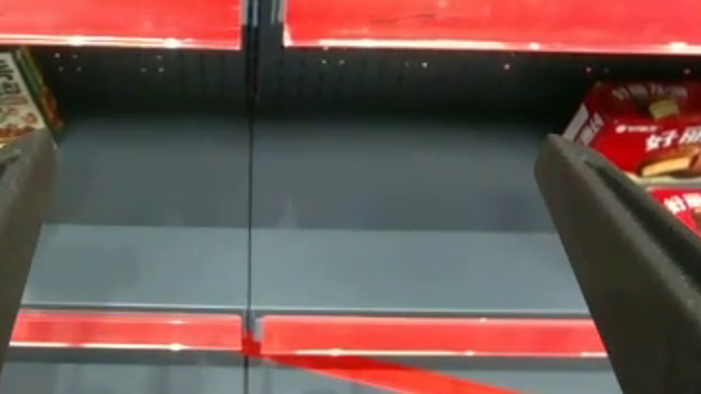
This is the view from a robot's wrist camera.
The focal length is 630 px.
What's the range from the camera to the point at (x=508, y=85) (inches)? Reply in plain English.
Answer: It's roughly 30.0 in from the lens.
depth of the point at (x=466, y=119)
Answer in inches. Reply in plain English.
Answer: Close to 30.1 in.
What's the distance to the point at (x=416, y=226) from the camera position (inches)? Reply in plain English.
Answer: It's 26.4 in away.
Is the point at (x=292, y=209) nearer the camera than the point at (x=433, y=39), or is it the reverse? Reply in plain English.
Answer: It's the point at (x=433, y=39).
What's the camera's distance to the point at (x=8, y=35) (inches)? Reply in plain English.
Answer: Somewhere near 10.1 in.
